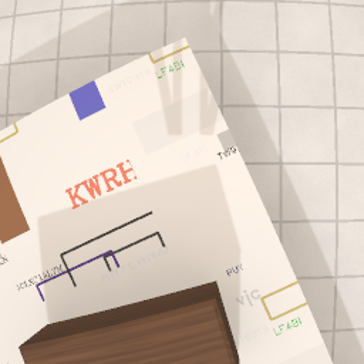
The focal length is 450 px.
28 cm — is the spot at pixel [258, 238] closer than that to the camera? yes
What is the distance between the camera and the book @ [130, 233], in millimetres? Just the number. 172
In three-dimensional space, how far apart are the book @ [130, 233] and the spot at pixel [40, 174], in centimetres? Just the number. 4.4
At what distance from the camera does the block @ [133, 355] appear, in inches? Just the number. 5.5
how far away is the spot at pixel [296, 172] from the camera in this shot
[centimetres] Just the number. 19.6
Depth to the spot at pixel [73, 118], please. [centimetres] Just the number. 17.4
